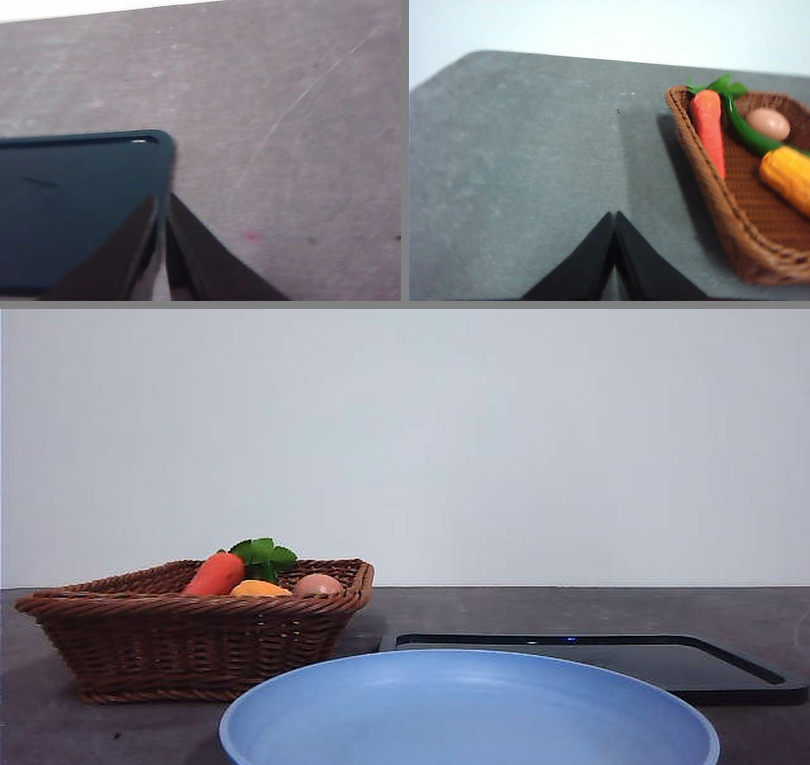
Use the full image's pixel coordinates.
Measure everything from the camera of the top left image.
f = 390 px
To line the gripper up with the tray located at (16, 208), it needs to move 11.5 centimeters to the left.
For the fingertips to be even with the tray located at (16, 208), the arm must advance 15.8 centimeters.
